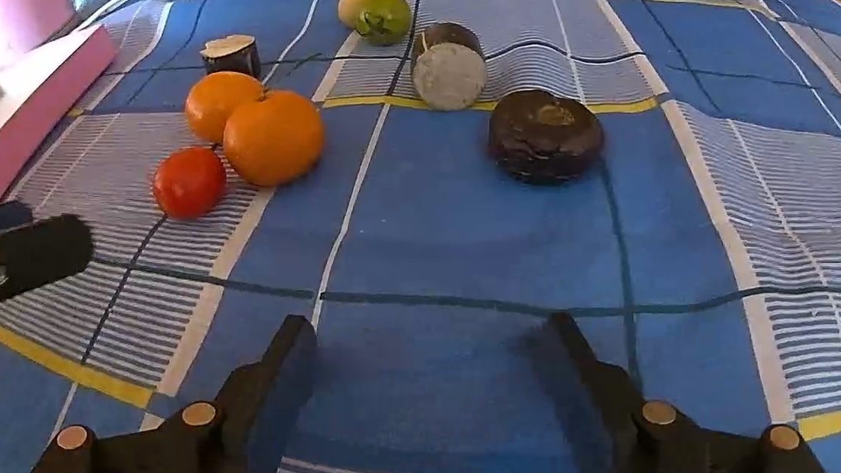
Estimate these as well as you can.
If the red tomato at pixel (189,181) gets towed away from the middle of the image, which side goes last, right or left?
[A] left
[B] right
Answer:
B
Which side edge of the image, left or right, would the red tomato at pixel (189,181) reach if pushed sideways along the longest route out?
[A] left
[B] right
Answer:
B
Cropping in from just one edge, from which edge, top or bottom, would the red tomato at pixel (189,181) survive longer than the cut stub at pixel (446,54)?
[A] bottom
[B] top
Answer:
B
A graduated filter darkens the photo progressively toward its top edge. Which of the red tomato at pixel (189,181) or the cut stub gets darkened more?
[A] the red tomato
[B] the cut stub
Answer:
B
